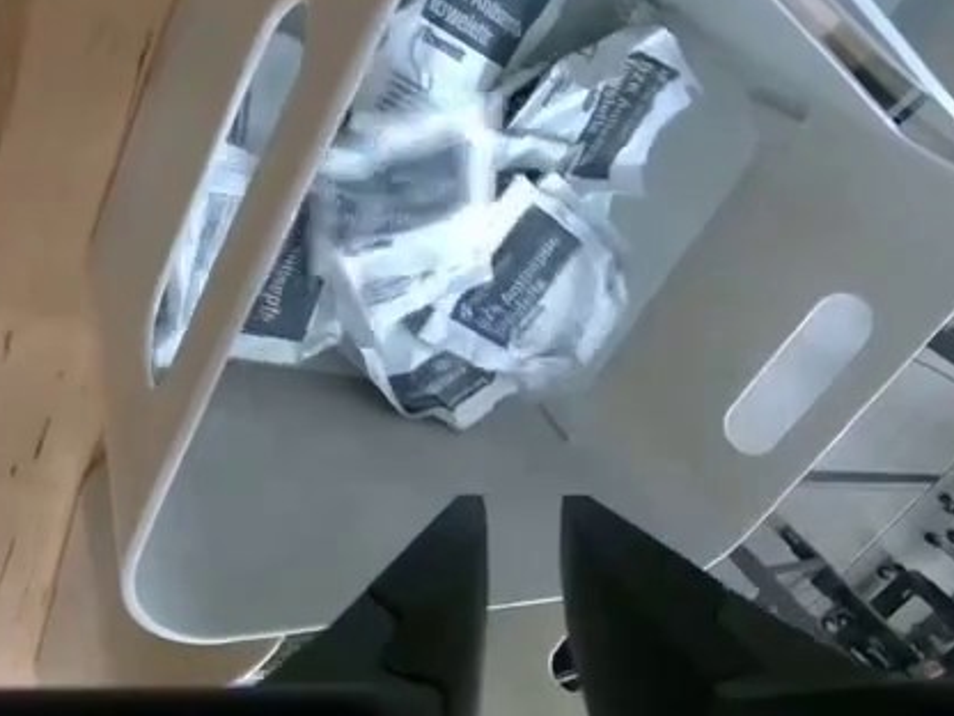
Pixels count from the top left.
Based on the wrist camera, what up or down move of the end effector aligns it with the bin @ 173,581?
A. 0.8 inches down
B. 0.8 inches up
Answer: A
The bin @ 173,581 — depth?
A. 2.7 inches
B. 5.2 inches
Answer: B
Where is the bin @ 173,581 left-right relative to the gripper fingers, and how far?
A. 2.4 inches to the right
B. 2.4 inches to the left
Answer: B
